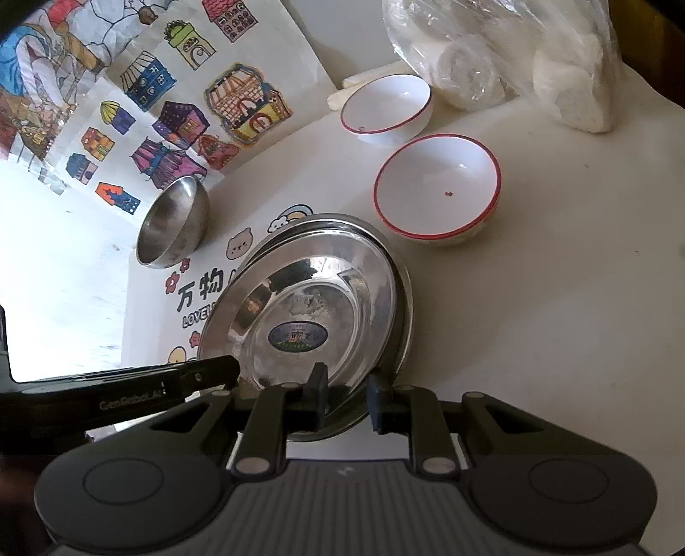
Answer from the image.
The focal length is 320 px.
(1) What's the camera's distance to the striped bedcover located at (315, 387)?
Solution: Not found.
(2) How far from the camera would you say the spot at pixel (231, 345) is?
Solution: 20.6 centimetres.
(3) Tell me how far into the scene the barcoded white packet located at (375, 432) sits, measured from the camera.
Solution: No barcoded white packet in this image.
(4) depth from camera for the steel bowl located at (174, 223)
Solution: 35.4 centimetres.
